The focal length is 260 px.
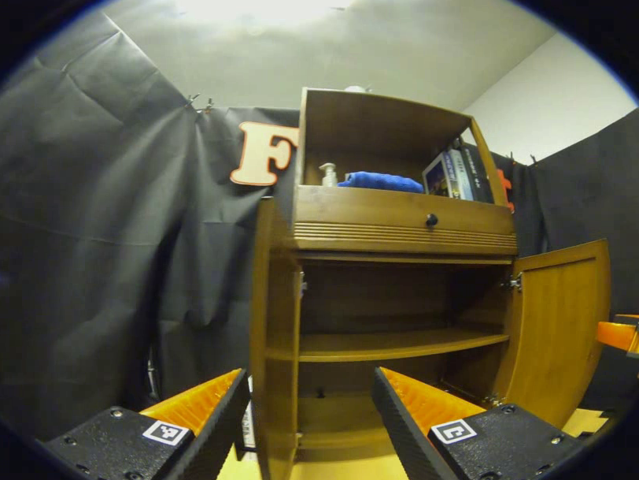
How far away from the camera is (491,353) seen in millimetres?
491

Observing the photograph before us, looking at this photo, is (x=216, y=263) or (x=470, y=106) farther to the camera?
(x=470, y=106)

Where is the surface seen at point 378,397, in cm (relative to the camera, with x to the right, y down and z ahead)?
(3.7, 10.7, 12.1)

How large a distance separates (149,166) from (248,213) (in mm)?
356

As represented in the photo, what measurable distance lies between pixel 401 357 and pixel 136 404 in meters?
0.69

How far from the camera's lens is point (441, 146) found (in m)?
0.76

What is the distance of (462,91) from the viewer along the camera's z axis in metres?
1.43

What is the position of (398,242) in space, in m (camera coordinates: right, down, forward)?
(0.145, 0.004, 0.446)

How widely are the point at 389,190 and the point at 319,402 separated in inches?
28.12

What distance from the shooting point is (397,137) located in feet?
2.47

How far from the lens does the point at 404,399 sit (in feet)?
0.33

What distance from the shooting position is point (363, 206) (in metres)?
0.46

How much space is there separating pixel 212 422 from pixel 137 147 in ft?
2.37

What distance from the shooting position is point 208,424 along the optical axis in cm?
7.0

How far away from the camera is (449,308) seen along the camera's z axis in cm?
73.9

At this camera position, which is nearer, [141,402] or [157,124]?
[141,402]

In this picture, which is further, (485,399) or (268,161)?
(268,161)

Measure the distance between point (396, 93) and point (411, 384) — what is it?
2065mm

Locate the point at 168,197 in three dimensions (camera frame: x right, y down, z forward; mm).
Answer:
(-414, -141, 600)

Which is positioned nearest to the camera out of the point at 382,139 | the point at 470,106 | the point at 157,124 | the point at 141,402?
the point at 141,402

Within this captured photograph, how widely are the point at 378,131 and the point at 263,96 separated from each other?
3.558ft

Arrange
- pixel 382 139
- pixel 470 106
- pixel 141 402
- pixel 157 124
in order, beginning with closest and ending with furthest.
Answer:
pixel 141 402, pixel 157 124, pixel 382 139, pixel 470 106

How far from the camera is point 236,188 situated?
2.599 feet
